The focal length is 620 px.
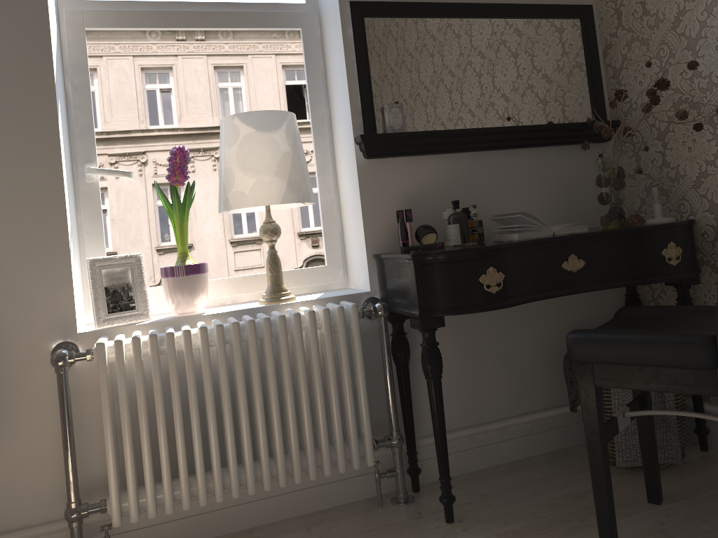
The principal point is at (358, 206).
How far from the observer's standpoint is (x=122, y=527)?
6.14ft

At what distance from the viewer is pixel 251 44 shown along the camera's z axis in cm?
237

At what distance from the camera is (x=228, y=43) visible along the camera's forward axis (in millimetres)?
2347

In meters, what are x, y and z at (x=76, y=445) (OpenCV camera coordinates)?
(-0.85, 0.72, 1.86)

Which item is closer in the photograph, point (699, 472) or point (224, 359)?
point (224, 359)

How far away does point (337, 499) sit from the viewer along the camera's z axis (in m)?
2.08

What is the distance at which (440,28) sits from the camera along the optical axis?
2340mm

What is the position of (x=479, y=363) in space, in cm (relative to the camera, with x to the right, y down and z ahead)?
(45, 58, 229)

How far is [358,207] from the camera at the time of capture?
2.22 m

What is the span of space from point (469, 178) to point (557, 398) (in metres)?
0.92

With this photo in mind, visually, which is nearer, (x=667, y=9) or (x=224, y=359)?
(x=224, y=359)

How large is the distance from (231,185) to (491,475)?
1364mm

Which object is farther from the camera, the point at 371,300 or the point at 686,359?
the point at 371,300

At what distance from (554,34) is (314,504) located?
6.49 feet

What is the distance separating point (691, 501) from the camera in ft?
6.04

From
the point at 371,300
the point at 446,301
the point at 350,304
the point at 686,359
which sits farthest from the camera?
the point at 371,300

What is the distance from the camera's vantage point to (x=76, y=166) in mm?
2162

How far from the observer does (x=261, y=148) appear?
2040 millimetres

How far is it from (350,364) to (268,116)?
87 cm

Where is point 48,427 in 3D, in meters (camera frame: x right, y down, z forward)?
(-0.92, 0.66, 1.84)

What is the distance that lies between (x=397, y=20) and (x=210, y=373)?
140 centimetres

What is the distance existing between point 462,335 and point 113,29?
1.68m

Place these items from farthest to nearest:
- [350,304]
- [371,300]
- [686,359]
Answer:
[371,300]
[350,304]
[686,359]
